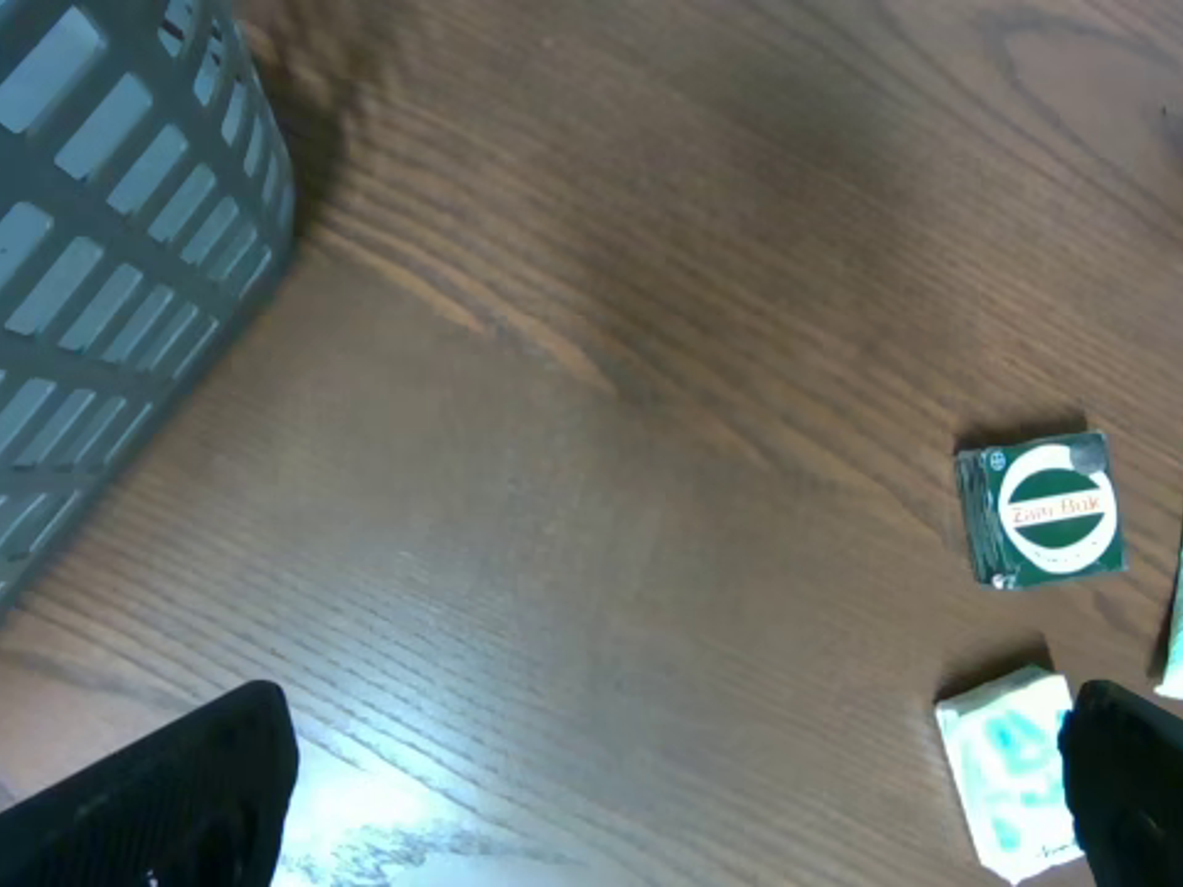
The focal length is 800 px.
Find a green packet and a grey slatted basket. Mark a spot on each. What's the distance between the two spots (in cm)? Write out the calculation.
Green packet: pixel (1041, 506), depth ≈ 34.4 cm
Grey slatted basket: pixel (87, 171), depth ≈ 18.2 cm
Gap in the image plane ≈ 30.8 cm
Depth gap = 34.4 − 18.2 = 16.2 cm
Total distance = √(gap in the image plane² + depth gap²) = √(30.8² + 16.2²) = 34.8 cm
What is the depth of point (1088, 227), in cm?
39.3
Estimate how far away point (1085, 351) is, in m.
0.386
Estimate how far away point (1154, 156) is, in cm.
40.4
